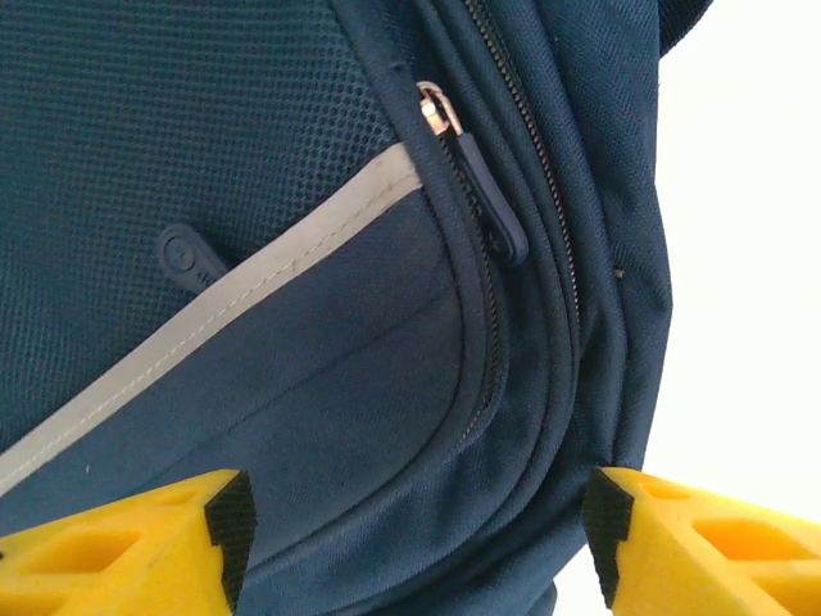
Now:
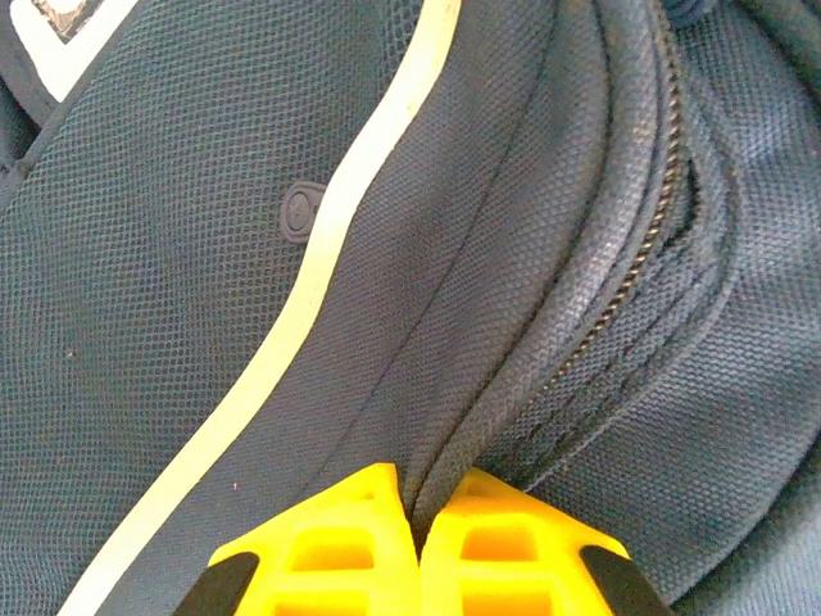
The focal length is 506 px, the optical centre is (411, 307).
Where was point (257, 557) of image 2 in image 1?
on the gripper
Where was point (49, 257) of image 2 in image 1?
out of view
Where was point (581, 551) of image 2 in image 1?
on the gripper
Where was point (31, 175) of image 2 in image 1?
out of view
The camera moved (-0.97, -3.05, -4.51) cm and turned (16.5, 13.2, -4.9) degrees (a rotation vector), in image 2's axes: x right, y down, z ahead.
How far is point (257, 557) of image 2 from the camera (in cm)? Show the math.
In image 1: it moves with the camera, so can't triangulate
Depth ~ 6.2 cm
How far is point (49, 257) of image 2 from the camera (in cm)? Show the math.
In image 1: out of view, so can't triangulate
Depth ~ 13.4 cm
